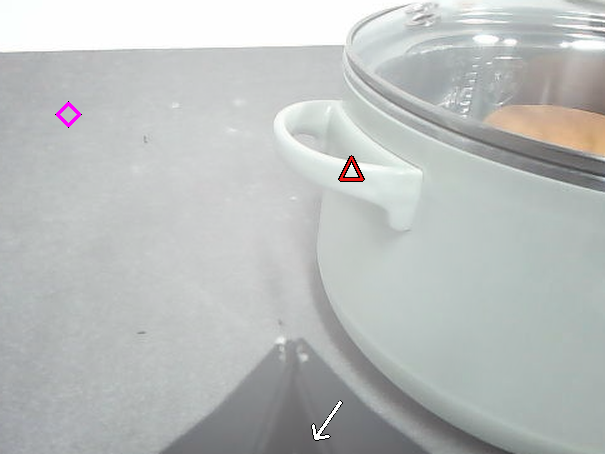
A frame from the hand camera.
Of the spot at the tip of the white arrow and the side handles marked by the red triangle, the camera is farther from the side handles marked by the red triangle.
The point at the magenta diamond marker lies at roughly 21.3 in from the camera.
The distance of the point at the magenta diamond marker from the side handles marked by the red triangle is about 16.9 in.
